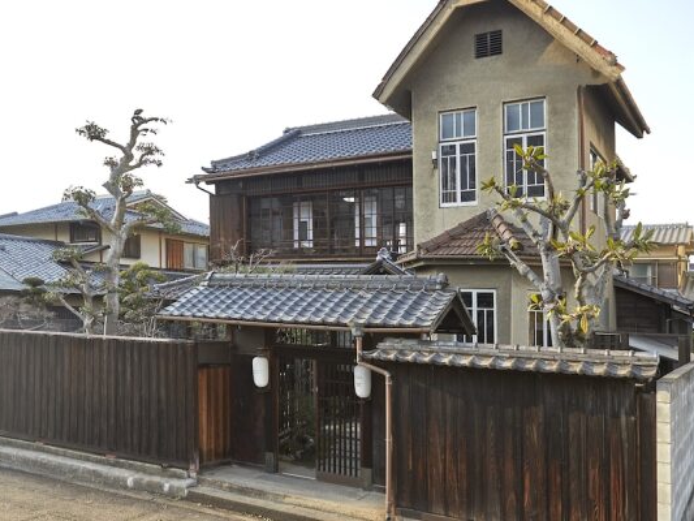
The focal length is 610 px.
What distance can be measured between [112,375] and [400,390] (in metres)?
5.46

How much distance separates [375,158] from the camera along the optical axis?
1875 centimetres

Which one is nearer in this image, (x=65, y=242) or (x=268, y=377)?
(x=268, y=377)

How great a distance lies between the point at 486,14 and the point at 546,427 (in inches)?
414

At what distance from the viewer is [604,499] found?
704 cm

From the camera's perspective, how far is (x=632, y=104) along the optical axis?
1530 centimetres

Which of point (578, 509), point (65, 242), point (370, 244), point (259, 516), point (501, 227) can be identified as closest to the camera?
point (578, 509)

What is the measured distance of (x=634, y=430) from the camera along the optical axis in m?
6.90

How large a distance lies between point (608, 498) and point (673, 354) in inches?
280

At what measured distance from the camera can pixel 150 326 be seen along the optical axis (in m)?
16.1

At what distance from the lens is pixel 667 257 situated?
1411 inches

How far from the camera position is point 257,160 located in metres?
22.2

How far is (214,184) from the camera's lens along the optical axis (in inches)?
859

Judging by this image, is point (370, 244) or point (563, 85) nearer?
point (563, 85)

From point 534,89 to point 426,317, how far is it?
7.80 meters

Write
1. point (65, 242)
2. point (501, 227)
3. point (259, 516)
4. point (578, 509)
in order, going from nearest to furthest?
point (578, 509) → point (259, 516) → point (501, 227) → point (65, 242)

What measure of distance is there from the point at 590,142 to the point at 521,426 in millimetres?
9107

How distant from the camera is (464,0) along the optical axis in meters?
14.0

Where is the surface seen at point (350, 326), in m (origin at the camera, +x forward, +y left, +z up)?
(8.57, -0.05, -0.92)

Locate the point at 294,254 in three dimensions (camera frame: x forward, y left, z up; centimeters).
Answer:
(2061, 176, 20)

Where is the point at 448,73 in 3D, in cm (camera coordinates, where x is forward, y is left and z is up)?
(1490, -244, 450)

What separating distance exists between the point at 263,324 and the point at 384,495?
3.11 m

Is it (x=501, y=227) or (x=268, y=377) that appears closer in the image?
(x=268, y=377)
